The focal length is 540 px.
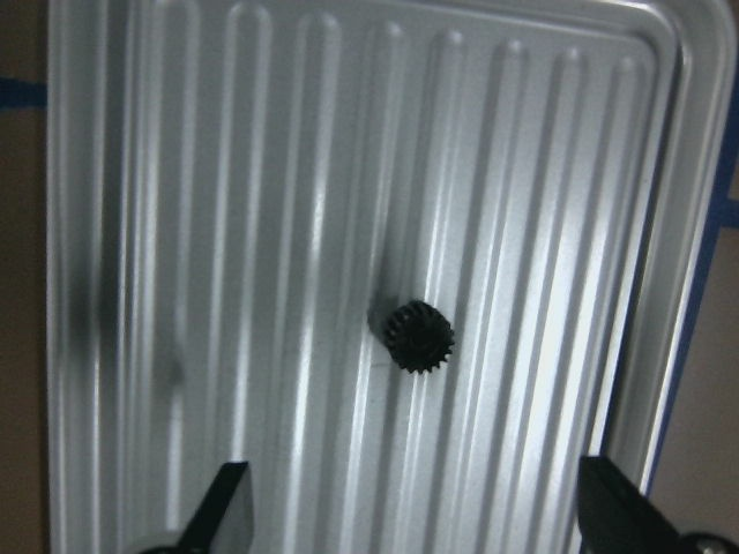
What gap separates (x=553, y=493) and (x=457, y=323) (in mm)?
79

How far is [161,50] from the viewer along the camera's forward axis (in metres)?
0.154

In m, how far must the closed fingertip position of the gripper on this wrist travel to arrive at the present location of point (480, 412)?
0.043

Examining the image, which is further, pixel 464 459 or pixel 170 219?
pixel 464 459

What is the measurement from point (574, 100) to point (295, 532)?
17.6 centimetres

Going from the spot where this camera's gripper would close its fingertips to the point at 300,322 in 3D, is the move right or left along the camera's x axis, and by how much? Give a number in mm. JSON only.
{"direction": "left", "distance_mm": 35}

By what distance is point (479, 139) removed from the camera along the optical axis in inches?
6.77

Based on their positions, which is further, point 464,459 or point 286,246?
point 464,459

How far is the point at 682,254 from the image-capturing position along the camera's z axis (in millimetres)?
185

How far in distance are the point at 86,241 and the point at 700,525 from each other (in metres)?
0.250

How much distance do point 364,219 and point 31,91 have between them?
103 millimetres

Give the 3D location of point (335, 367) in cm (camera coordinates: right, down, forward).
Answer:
(-1.2, 3.1, 18.1)

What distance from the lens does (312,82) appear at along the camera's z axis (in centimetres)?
16.2

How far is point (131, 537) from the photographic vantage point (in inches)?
7.17

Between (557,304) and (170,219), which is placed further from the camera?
(557,304)

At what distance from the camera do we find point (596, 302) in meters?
0.189

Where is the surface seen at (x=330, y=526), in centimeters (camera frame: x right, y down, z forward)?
(-1.5, 9.0, 19.2)

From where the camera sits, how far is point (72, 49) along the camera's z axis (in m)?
0.145

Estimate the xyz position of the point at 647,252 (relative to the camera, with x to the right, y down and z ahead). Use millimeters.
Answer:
(97, -9, 188)

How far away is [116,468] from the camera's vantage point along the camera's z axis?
6.96 inches

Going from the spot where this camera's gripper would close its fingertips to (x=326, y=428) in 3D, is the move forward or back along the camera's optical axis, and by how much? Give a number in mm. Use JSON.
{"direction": "forward", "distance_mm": 25}

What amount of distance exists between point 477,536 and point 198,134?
0.172 meters

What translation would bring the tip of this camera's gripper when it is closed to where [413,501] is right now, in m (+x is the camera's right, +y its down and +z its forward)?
(0.004, 0.024, 0.035)

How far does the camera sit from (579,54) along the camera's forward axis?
17.1 cm

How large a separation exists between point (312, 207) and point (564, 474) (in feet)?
0.448
